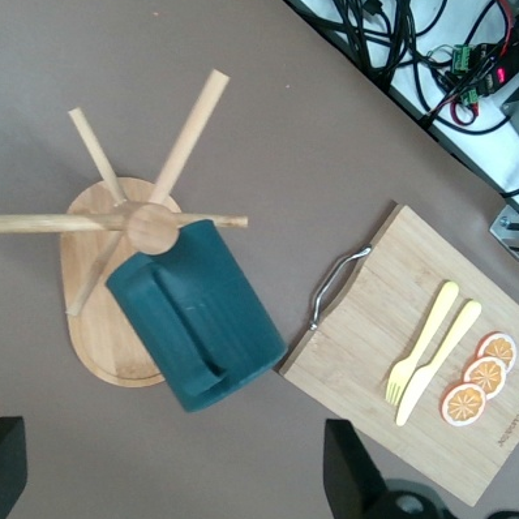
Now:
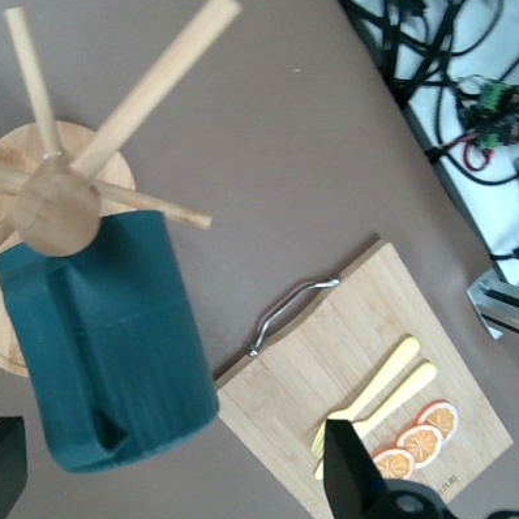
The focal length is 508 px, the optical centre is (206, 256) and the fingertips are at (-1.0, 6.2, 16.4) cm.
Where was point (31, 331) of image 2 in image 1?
[149, 311]
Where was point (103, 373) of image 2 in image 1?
[200, 332]
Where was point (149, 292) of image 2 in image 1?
[217, 274]
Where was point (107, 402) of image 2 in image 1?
[206, 351]
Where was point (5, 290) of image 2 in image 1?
[124, 293]
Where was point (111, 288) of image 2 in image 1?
[191, 275]
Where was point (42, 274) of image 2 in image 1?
[149, 274]
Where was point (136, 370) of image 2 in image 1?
[221, 326]
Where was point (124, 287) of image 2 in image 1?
[199, 273]
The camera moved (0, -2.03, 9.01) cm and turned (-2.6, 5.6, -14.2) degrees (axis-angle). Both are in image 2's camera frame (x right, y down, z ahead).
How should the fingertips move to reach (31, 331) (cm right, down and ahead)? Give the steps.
Same point in image 1: (149, 311)
Lens distortion: small
Without the rotation = (149, 311) rotated by (2.6, -5.6, 14.2) degrees = (90, 267)
Parallax in y = 267 - 331 = -64 px
Pixels from centre = 267 - 256 = 11 px
Depth = (focal length * move down - pixels from centre * move ahead) / parallax = (508 * (-2.03) - 11 * 9.01) / (-64) = (-1031.24 - 99.11) / (-64) = -1130.35 / (-64) = 17.7 cm
Right of the camera = (x - centre x) * depth / focal length = (31 - 206) * 17.7 / 508 = -6.1 cm
Down from the camera = (y - centre y) * depth / focal length = (331 - 256) * 17.7 / 508 = 2.6 cm
From the fingertips = (right, down, depth) - fingertips = (-6.1, 2.6, 17.7) - (-1.0, 6.2, 16.4) = (-5.1, -3.6, 1.3) cm
Between the fingers? no
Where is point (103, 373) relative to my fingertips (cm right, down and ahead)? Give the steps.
Same point in image 1: (200, 332)
Lens distortion: small
Without the rotation = (200, 332) rotated by (2.6, -5.6, 14.2) degrees = (135, 299)
Parallax in y = 299 - 373 = -74 px
Pixels from centre = 299 - 256 = 43 px
Depth = (focal length * move down - pixels from centre * move ahead) / parallax = (508 * (-2.03) - 43 * 9.01) / (-74) = (-1031.24 - 387.43) / (-74) = -1418.67 / (-74) = 19.2 cm
Right of the camera = (x - centre x) * depth / focal length = (103 - 206) * 19.2 / 508 = -3.9 cm
Down from the camera = (y - centre y) * depth / focal length = (373 - 256) * 19.2 / 508 = 4.4 cm
From the fingertips = (right, down, depth) - fingertips = (-3.9, 4.4, 19.2) - (-1.0, 6.2, 16.4) = (-2.9, -1.8, 2.8) cm
Between the fingers? no
